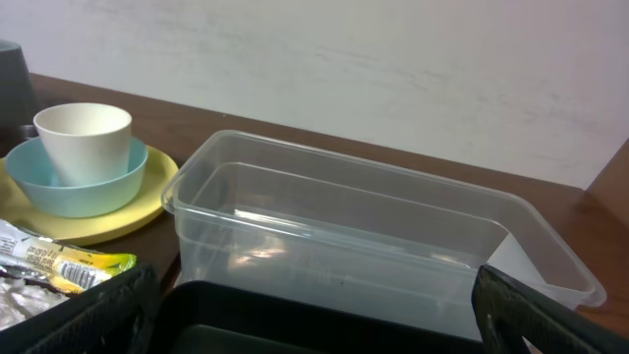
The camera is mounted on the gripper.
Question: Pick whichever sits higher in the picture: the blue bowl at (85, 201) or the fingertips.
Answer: the blue bowl at (85, 201)

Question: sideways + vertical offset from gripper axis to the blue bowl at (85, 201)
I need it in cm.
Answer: left 21.2 centimetres, then down 7.3 centimetres

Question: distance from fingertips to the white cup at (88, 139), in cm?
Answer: 28.1 centimetres

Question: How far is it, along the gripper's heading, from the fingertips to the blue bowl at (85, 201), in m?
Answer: 0.185 metres

